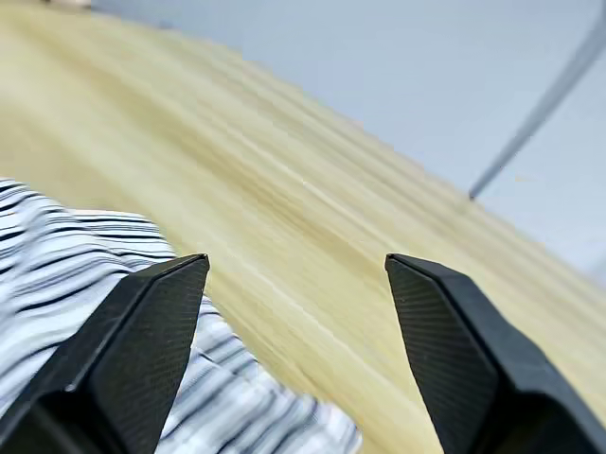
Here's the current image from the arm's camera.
The scene depth at the surface at 247,317 is 20.6 centimetres.
Weighing the surface at 329,263 against the surface at 532,293 for camera distance, the nearer is the surface at 329,263.
The camera is separated from the surface at 100,173 by 26.6 centimetres.
The camera sees the surface at 71,242 at a depth of 17.2 centimetres.
Seen from the camera, the surface at 340,302 lies at a depth of 25.3 centimetres.
The surface at 302,149 appears at a camera distance of 51.6 centimetres.
A straight line from the surface at 302,149 to the surface at 329,263 would be 29.6 centimetres long.
